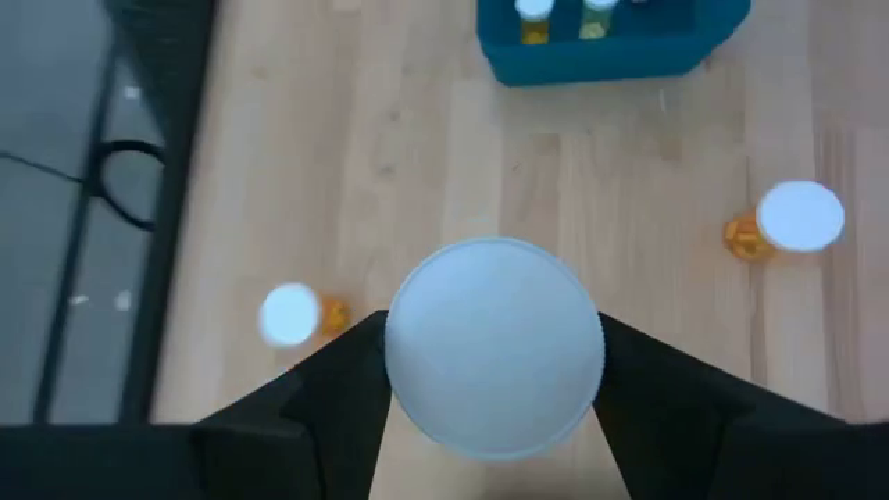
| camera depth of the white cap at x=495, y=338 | 3.5 inches. |
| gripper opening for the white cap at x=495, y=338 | 1.7 inches. |
